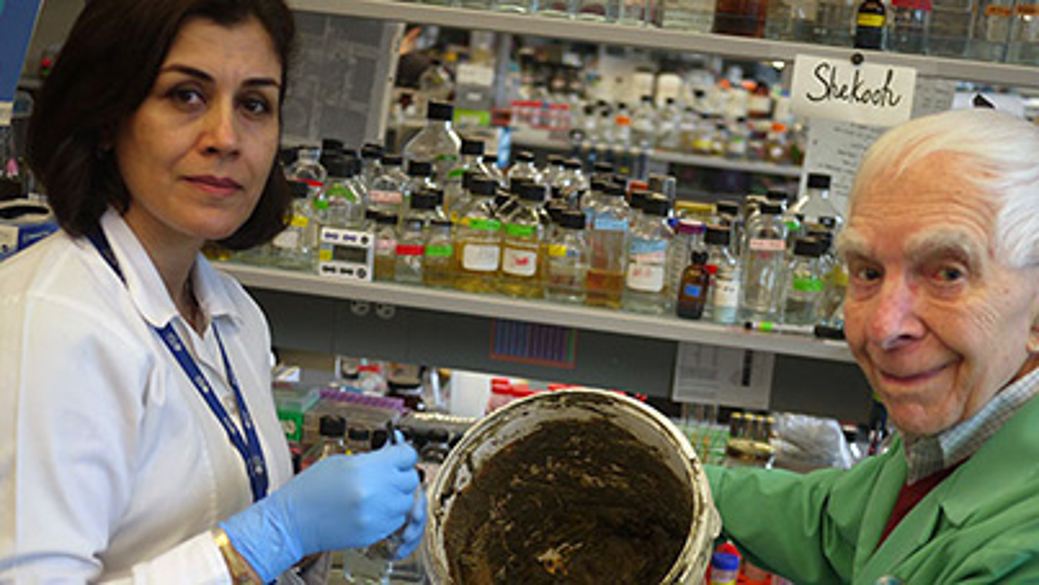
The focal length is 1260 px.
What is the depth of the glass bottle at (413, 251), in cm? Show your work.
Endpoints: (413, 217), (407, 284)
True span ≈ 13.7 cm
Span in the image = √((413 − 407)² + (284 − 217)²) = 67 px
Distance from the camera = focal length × true span ÷ span in the image = 1260 × 13.7 ÷ 67 = 257.6 cm
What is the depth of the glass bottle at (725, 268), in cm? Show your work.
Endpoints: (722, 226), (723, 323)
True span ≈ 19.4 cm
Span in the image = √((723 − 722)² + (323 − 226)²) = 97 px
Distance from the camera = focal length × true span ÷ span in the image = 1260 × 19.4 ÷ 97 = 252.0 cm
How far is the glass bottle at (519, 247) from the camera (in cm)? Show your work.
Endpoints: (523, 182), (521, 297)
True span ≈ 22.9 cm
Span in the image = √((523 − 521)² + (297 − 182)²) = 115 px
Distance from the camera = focal length × true span ÷ span in the image = 1260 × 22.9 ÷ 115 = 250.9 cm
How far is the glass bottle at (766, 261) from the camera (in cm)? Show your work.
Endpoints: (766, 200), (762, 321)
True span ≈ 24.8 cm
Span in the image = √((766 − 762)² + (321 − 200)²) = 121 px
Distance from the camera = focal length × true span ÷ span in the image = 1260 × 24.8 ÷ 121 = 258.2 cm
